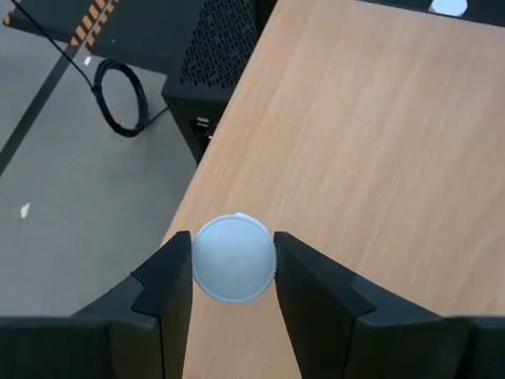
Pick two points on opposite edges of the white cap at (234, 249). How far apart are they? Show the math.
Real size ≈ 2.6 cm
Endpoints: (234, 214), (234, 302)
Size in the image = 302 - 214 = 88 px
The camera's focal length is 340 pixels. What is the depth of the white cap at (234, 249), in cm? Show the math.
Distance = focal length * real size / size in the image = 340 * 2.6 / 88 = 10.0 cm
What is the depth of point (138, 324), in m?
0.05
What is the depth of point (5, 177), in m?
1.44
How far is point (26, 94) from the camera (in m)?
1.56
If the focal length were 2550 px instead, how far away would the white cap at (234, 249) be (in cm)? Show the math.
Distance = focal length * real size / size in the image = 2550 * 2.6 / 88 = 75.3 cm
